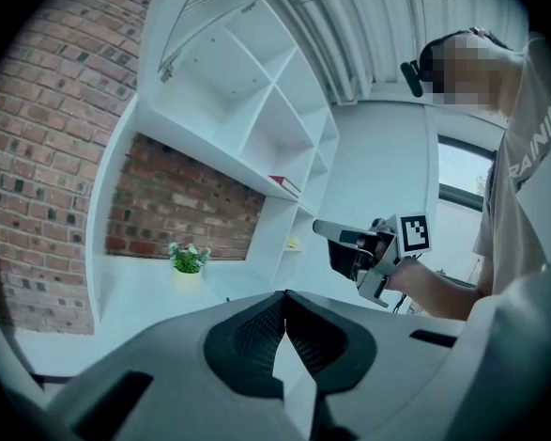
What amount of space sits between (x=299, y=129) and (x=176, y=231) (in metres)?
0.75

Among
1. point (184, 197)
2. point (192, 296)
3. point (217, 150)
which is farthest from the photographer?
point (184, 197)

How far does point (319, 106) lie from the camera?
72.1 centimetres

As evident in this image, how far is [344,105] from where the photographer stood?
1.28 meters

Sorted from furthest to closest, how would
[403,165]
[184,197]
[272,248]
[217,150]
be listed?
[403,165] > [272,248] > [184,197] > [217,150]

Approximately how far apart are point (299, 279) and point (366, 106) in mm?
1908

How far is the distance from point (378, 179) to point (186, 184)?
1.34 meters

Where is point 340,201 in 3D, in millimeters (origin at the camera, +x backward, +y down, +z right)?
(-1140, -161, 553)

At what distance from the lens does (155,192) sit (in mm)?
462

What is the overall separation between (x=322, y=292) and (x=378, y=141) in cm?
142.6

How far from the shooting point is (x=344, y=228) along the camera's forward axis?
0.21m

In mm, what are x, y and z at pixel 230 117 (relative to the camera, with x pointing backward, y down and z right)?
(-470, -404, -178)

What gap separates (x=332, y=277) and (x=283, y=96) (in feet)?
3.77

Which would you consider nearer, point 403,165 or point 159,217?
point 159,217

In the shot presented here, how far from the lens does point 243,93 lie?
456mm

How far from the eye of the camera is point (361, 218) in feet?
3.35

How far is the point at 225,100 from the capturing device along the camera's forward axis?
1.599 feet

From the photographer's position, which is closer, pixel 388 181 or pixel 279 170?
pixel 279 170

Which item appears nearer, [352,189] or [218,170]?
[218,170]

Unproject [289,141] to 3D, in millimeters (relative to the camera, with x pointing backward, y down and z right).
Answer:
(-742, -449, 78)

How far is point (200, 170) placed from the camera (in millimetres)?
583

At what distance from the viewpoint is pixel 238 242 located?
875mm

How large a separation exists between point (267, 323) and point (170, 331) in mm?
56
